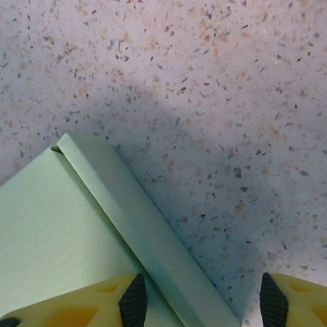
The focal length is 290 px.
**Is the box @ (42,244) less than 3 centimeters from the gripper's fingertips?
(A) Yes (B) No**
B

